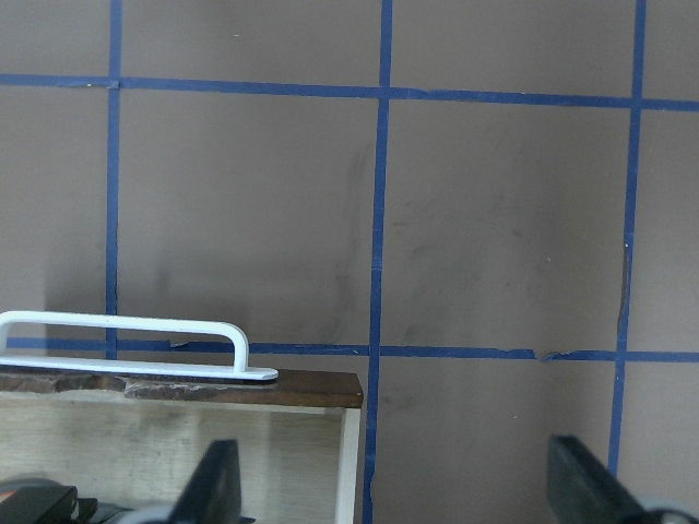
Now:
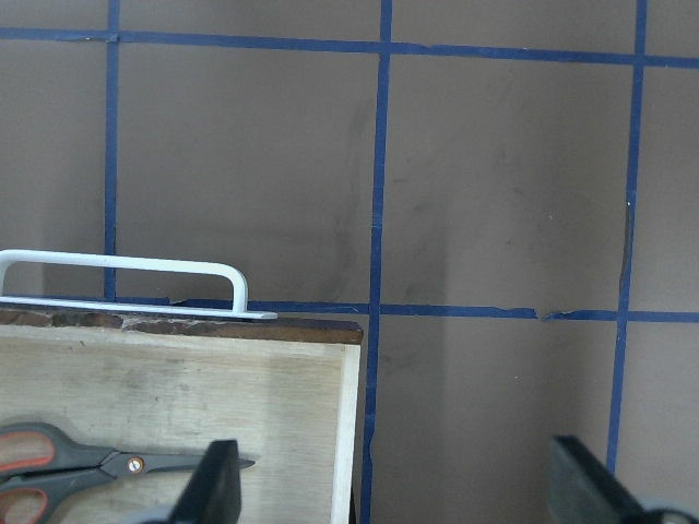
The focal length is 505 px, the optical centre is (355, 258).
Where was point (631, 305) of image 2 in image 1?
[629, 345]
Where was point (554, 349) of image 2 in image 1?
[553, 390]
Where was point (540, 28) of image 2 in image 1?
[537, 73]
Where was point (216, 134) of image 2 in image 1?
[217, 179]
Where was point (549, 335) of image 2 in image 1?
[548, 376]
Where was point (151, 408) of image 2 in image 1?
[152, 462]
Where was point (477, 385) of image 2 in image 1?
[477, 426]
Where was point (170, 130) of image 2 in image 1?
[171, 175]
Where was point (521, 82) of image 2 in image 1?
[519, 126]
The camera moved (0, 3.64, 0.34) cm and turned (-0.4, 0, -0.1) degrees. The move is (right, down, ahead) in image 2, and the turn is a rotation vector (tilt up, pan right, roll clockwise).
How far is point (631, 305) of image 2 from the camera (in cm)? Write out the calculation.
Same point in image 1: (629, 345)
Lens distortion: small
With the camera's turn undone = (629, 345) rotated by (0.4, 0, 0.1) degrees = (629, 342)
Shift in y = 342 − 305 = 37 px
Pixels from centre = 342 − 258 = 84 px
Depth = (focal length × move down − pixels from centre × move ahead) ÷ shift = (505 × 3.64 − 84 × 0.34) ÷ 37 = (1838.2 − 28.56) ÷ 37 = 1809.64 ÷ 37 = 48.9 cm
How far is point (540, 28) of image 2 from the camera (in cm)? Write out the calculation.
Same point in image 1: (537, 73)
Lens distortion: small
With the camera's turn undone = (537, 73) rotated by (0.4, 0, 0.1) degrees = (538, 69)
Shift in y = 69 − 28 = 41 px
Pixels from centre = 69 − 258 = -189 px
Depth = (focal length × move down − pixels from centre × move ahead) ÷ shift = (505 × 3.64 − (-189) × 0.34) ÷ 41 = (1838.2 − (-64.26)) ÷ 41 = 1902.46 ÷ 41 = 46.4 cm
